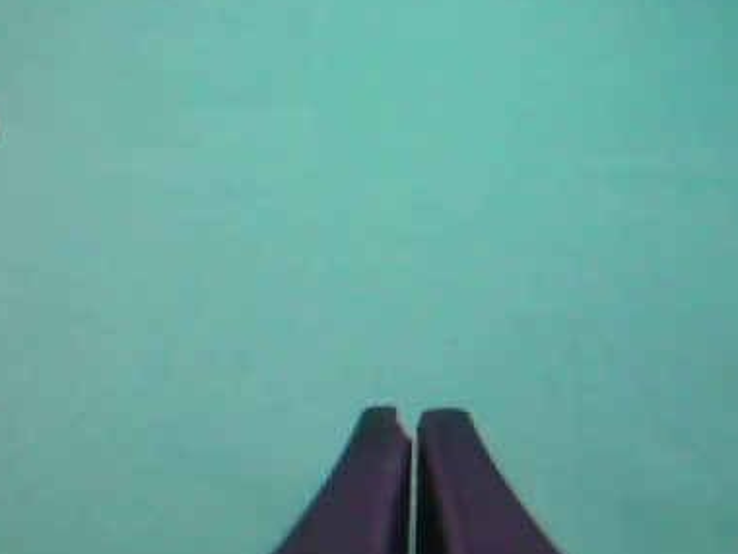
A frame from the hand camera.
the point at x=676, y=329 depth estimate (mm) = 292
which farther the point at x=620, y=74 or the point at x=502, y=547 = point at x=620, y=74
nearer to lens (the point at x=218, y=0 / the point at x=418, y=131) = point at x=418, y=131
